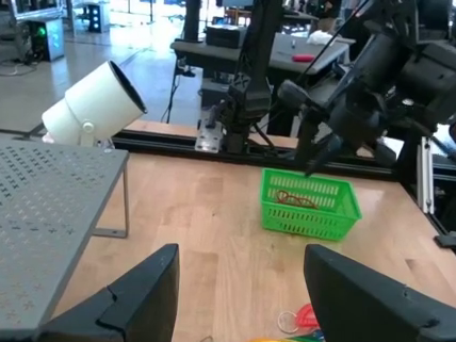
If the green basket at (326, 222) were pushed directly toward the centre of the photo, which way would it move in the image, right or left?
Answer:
left
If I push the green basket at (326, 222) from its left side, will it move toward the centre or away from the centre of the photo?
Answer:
away from the centre
